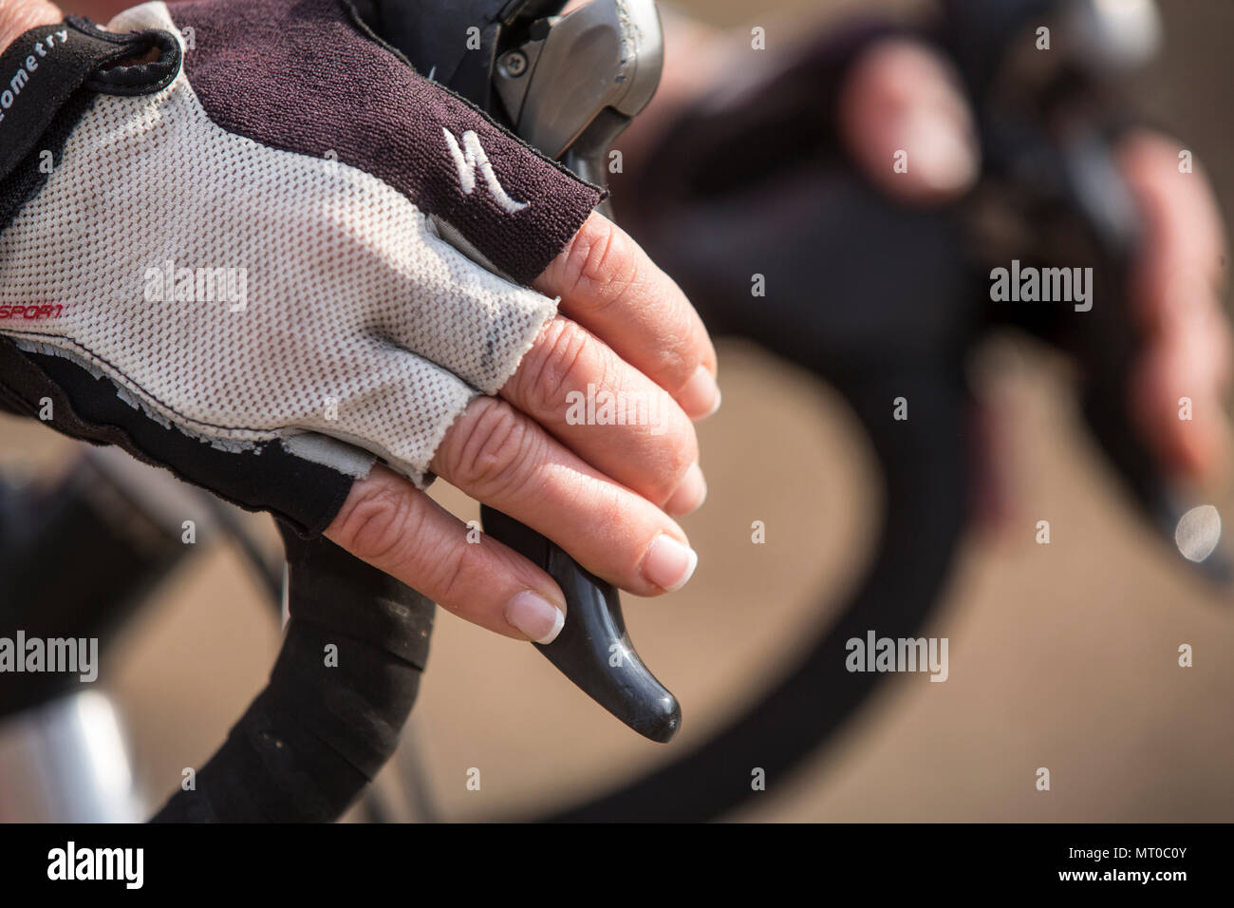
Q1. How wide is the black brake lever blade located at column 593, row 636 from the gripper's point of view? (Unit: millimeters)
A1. About 15 millimeters.

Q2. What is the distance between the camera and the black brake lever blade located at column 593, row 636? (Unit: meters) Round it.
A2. Somewhere near 0.31 meters.

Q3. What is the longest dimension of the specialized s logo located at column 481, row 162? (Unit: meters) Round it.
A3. Somewhere around 0.02 meters.

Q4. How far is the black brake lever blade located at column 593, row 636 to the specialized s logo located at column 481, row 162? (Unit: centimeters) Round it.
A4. Somewhere around 9 centimeters.

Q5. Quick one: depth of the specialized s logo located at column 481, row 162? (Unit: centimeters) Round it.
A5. Around 31 centimeters.

